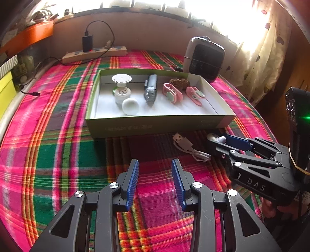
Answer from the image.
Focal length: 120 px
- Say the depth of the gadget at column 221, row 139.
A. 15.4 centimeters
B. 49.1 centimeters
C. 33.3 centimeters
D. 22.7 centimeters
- A.
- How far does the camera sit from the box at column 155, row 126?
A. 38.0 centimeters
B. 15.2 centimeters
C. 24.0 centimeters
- B.
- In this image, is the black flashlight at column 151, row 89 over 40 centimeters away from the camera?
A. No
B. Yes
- A.
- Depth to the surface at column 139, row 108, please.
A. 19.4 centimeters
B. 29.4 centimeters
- A.
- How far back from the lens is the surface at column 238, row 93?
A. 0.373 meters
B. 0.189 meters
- A.
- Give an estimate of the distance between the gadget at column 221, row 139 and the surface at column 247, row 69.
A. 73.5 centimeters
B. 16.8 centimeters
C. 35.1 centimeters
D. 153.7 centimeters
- A.
